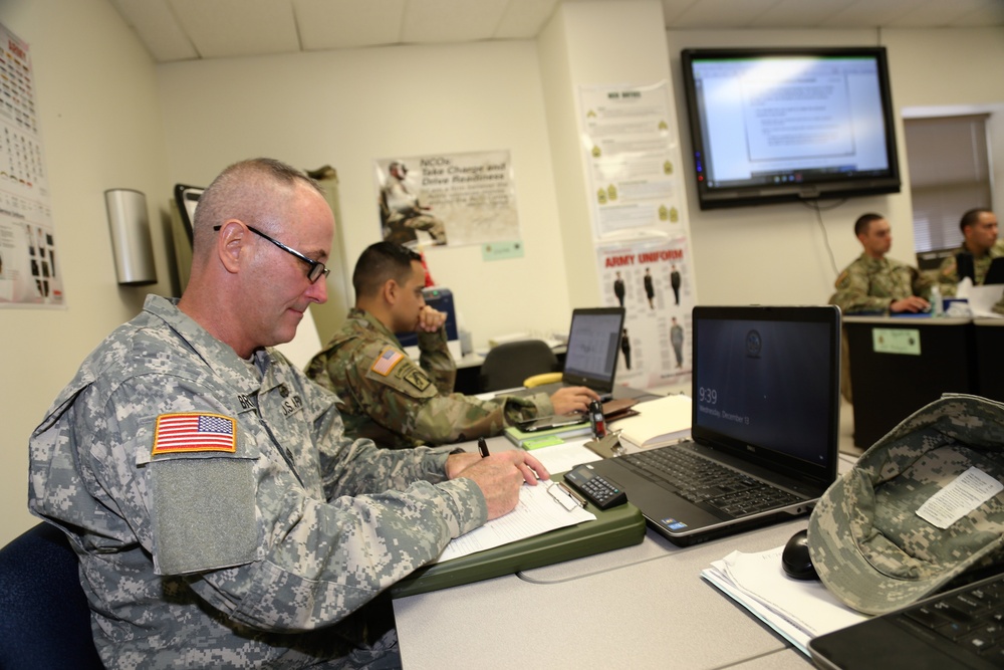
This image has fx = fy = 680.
Operator: Which has the bigger maximum extent, the open laptop seen at (745, 424) or the green clipboard folder seen at (532, 551)?
A. the green clipboard folder B. the open laptop
Robot: B. the open laptop
Operator: how wide would u say the wall-mounted flat screen monitor seen at (789, 124) is
A. 1575 mm B. 997 mm C. 2490 mm D. 631 mm
Robot: B. 997 mm
Operator: I'm wondering how far the open laptop seen at (745, 424) is from the wall-mounted flat screen monitor seen at (789, 124).
A. 2823 mm B. 1519 mm
Robot: A. 2823 mm
